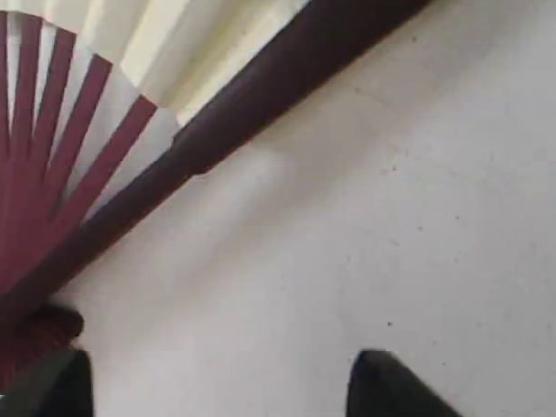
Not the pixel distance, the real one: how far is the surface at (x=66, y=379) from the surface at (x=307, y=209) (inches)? The surface at (x=66, y=379) and the surface at (x=307, y=209) sit about 5.9 in from each other.
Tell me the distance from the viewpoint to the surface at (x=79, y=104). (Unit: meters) The surface at (x=79, y=104) appears at a camera distance of 0.288 m.
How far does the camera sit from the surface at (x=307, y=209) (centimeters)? Measured from the camera, the surface at (x=307, y=209) is 24.5 cm away.
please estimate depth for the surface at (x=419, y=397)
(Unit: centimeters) The surface at (x=419, y=397) appears at a camera distance of 10.1 cm.
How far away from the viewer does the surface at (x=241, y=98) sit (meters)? From the lens, the surface at (x=241, y=98) is about 0.240 m away.
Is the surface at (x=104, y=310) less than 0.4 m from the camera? Yes
